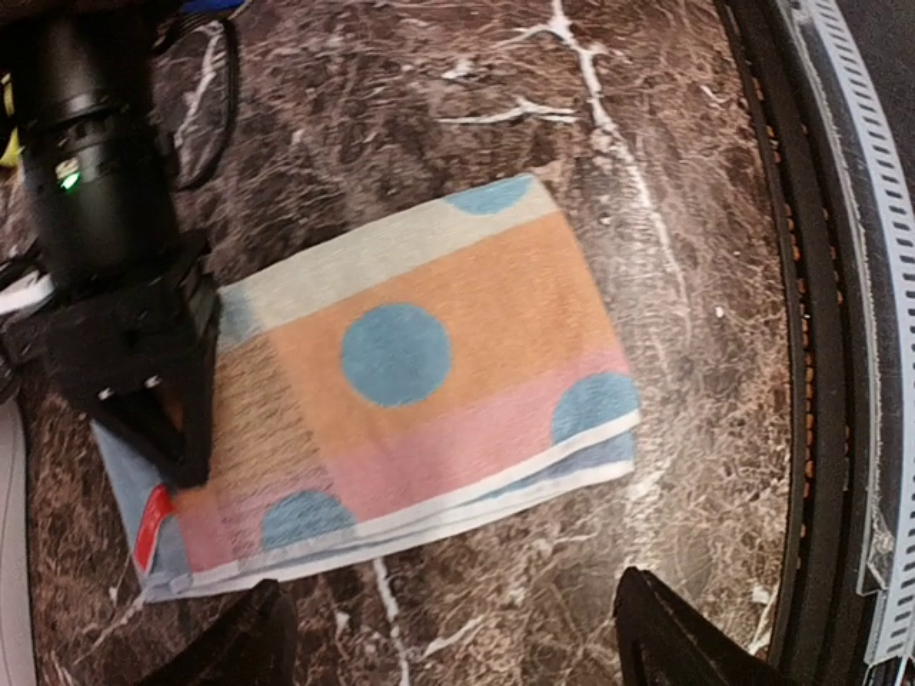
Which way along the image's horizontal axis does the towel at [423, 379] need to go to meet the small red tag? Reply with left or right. left
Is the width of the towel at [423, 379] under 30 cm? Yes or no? yes
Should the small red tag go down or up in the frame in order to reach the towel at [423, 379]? up
